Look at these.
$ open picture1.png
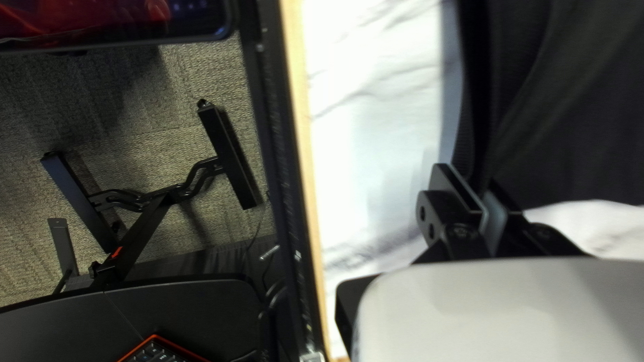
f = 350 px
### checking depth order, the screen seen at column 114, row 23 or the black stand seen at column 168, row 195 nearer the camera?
the screen

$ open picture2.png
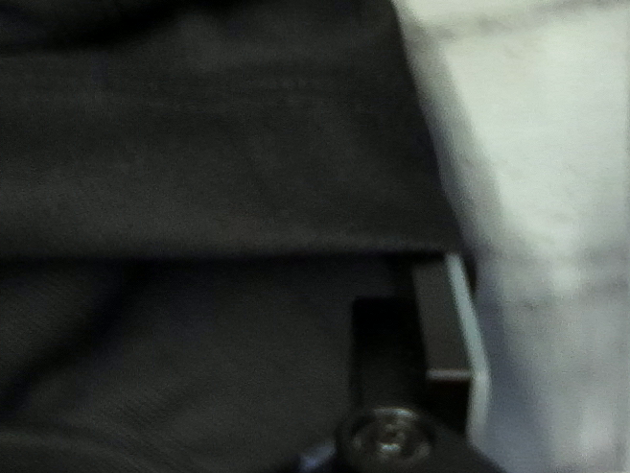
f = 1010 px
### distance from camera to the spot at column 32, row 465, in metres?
0.169 m

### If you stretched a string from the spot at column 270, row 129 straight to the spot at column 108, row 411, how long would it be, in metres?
0.056 m

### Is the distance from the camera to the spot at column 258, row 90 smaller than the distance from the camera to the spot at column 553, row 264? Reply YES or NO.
YES

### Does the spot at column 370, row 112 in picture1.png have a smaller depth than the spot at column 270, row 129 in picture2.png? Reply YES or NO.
NO

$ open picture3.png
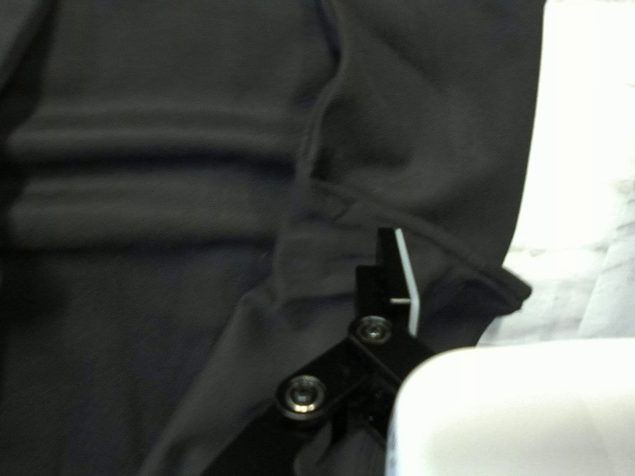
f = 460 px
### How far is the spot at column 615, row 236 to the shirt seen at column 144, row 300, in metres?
0.239 m

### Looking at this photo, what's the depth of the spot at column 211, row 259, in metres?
0.189 m

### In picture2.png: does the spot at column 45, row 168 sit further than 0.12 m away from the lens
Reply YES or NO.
YES

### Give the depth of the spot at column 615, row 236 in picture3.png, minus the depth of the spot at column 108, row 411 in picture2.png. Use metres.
0.073 m

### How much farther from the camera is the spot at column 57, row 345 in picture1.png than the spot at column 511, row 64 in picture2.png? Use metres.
0.300 m

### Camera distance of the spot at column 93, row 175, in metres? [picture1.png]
1.091 m

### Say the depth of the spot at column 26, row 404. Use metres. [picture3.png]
0.188 m

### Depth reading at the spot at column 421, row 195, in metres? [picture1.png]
0.145 m

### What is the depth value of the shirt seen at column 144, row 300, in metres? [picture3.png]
0.190 m

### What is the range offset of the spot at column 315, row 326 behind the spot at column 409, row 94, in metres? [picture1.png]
0.090 m

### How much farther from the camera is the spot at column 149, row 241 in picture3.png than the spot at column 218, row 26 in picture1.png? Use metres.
0.032 m

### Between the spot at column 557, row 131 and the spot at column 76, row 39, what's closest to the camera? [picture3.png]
the spot at column 76, row 39

